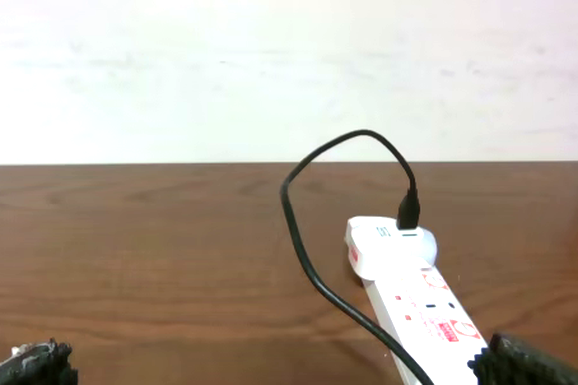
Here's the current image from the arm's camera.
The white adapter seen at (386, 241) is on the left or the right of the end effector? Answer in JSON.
{"result": "right"}
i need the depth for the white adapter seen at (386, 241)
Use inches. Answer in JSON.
{"result_in": 13.4}
